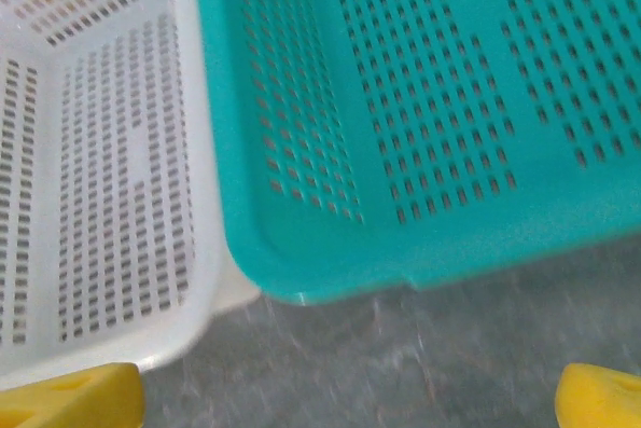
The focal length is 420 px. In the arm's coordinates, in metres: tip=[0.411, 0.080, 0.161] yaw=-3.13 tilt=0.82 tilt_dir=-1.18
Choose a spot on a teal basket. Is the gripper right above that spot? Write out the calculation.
Teal basket: at (424, 126)
Where the gripper would land: (449, 366)
Gap right in the picture: about -0.003 m
Gap up in the picture: about 0.136 m
Picture right, in the arm's axes = (cos(yaw), sin(yaw)) = (cos(-3.13), sin(-3.13)) = (-1.000, -0.012)
Picture up, in the arm's axes = (-sin(yaw), cos(yaw)) = (0.012, -1.000)
Move = gap right * picture right + gap up * picture up = -0.003 * (-1.000, -0.012) + 0.136 * (0.012, -1.000) = (0.005, -0.136) m
Target = tip + move = (0.411, 0.080) + (0.005, -0.136) = (0.416, -0.056) m
Distance to move = sqrt(0.005^2 + (-0.136)^2) = 0.136 m
Lined up (within 0.02 m)? 0.136 >= 0.02, so no
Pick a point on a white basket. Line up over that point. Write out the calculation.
White basket: at (115, 260)
Where the gripper would land: (449, 366)
Gap right in the picture: about -0.231 m
Gap up in the picture: about 0.071 m
Picture right, in the arm's axes = (cos(yaw), sin(yaw)) = (cos(-3.13), sin(-3.13)) = (-1.000, -0.012)
Picture up, in the arm's axes = (-sin(yaw), cos(yaw)) = (0.012, -1.000)
Move = gap right * picture right + gap up * picture up = -0.231 * (-1.000, -0.012) + 0.071 * (0.012, -1.000) = (0.232, -0.068) m
Target = tip + move = (0.411, 0.080) + (0.232, -0.068) = (0.643, 0.012) m
Distance to move = sqrt(0.232^2 + (-0.068)^2) = 0.242 m
Lined up to begin with (within 0.02 m)? 0.242 >= 0.02, so no
